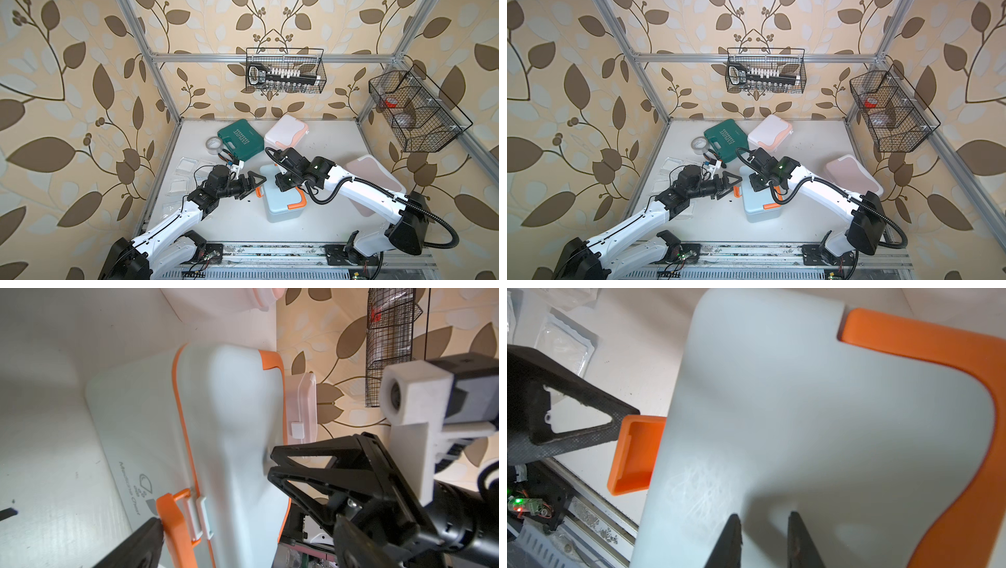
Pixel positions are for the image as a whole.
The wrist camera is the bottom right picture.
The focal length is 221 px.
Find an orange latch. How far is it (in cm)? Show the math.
Pixel: (634, 454)
Opposite edges: (627, 494), (645, 415)
Span in the image = √((645 - 627)² + (494 - 415)²) = 81 px
Real span ≈ 5.4 cm
Depth = focal length · real span / span in the image = 221 · 5.4 / 81 = 14.7 cm
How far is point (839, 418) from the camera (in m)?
0.093
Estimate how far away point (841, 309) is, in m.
0.095
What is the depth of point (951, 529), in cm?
8.2
